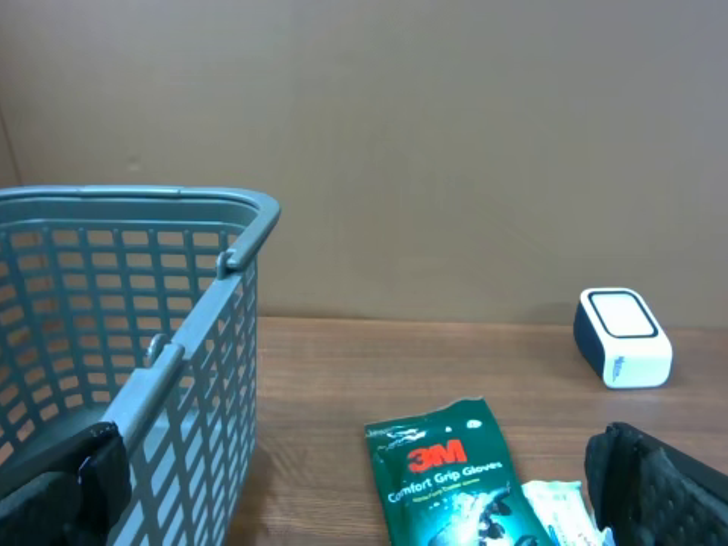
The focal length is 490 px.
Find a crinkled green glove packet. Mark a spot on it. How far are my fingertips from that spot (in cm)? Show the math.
Where the fingertips would meet: pixel (360, 448), depth ≈ 9.5 cm
Crinkled green glove packet: pixel (449, 492), depth ≈ 44.6 cm
Ahead = object depth - fingertip depth = 44.6 - 9.5 = 35.1 cm
Right of the fingertips ≈ 7.7 cm
Down from the fingertips ≈ 16.5 cm
Straight-line distance = √(ahead² + right² + down²) = √(35.1² + 7.7² + 16.5²) = 39.5 cm
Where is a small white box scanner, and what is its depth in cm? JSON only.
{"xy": [618, 334], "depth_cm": 62.9}
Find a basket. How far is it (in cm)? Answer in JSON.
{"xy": [46, 281], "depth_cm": 50.7}
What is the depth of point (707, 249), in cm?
70.6
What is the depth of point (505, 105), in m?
0.642
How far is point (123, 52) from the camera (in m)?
0.648
